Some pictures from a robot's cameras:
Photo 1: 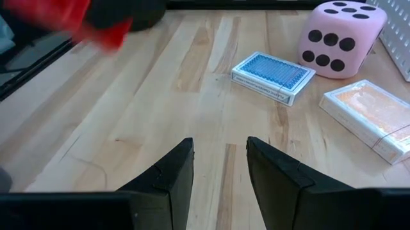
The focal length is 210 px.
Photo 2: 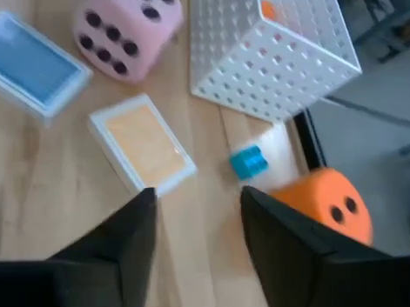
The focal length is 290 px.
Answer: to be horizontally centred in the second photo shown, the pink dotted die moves right.
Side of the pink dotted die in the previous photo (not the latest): right.
